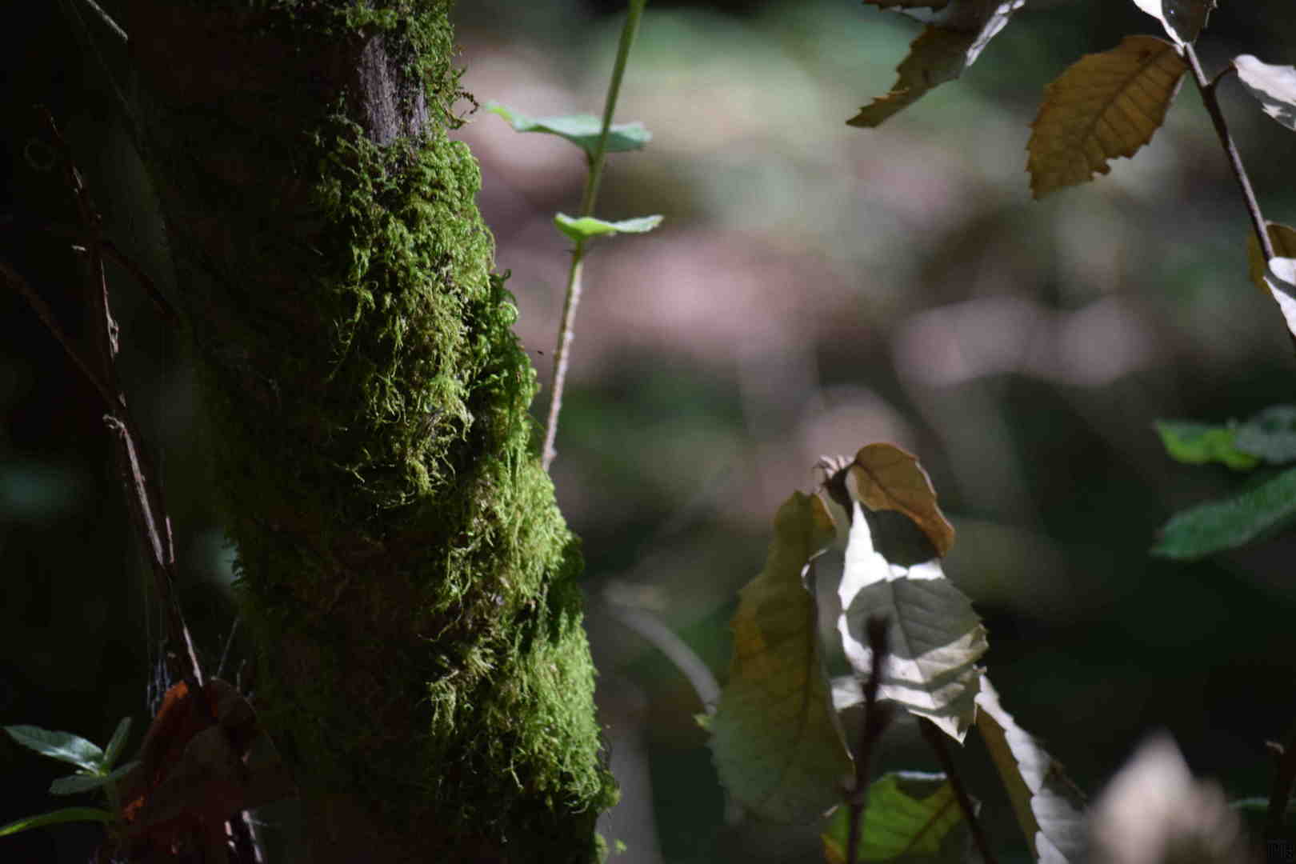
how big is the sunlit leaf @ column 781, row 684 lengthwise Looks like 0.087 m.
How much jaw opening does the dried leaf with veins @ column 1102, row 112 require? I'd put it at 0.029 m.
Estimate the distance that separates the sunlit leaf @ column 781, row 684 and the dried leaf with veins @ column 1102, row 112. Just about 0.180 m.
